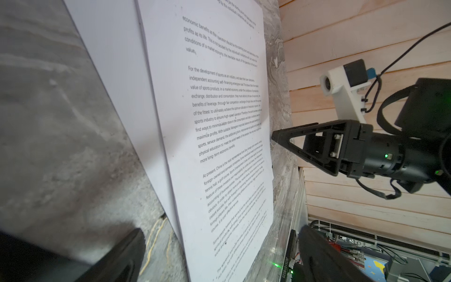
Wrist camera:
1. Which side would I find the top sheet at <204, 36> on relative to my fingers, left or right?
Left.
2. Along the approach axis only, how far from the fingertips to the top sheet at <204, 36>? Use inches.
4.1 inches.
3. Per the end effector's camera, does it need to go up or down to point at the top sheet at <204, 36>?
Up.
